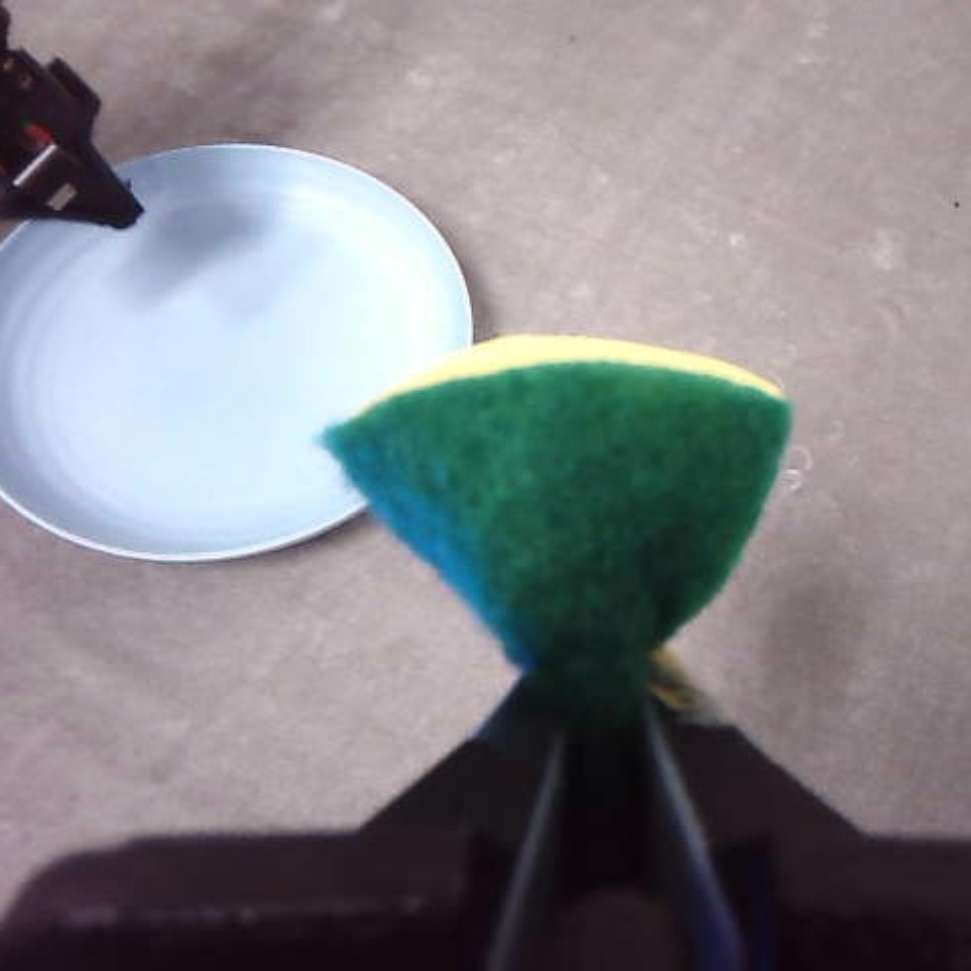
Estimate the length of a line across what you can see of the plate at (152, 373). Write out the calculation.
Physical span ≈ 19.5 cm
Edge pixels: (74, 540), (321, 158)
Span in the image = sqrt((321 - 74)^2 + (540 - 158)^2) = 455 px
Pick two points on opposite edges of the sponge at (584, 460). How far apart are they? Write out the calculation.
Physical span ≈ 4.4 cm
Edge pixels: (479, 344), (709, 597)
Span in the image = sqrt((709 - 479)^2 + (597 - 344)^2) = 342 px
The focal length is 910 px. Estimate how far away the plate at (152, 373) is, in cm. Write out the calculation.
Depth = focal length * physical span / span in the image = 910 * 19.5 / 455 = 39.0 cm
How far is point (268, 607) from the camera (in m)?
0.35
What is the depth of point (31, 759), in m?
0.32
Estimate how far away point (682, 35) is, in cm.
51.5
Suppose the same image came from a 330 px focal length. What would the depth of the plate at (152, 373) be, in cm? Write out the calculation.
Depth = focal length * physical span / span in the image = 330 * 19.5 / 455 = 14.1 cm
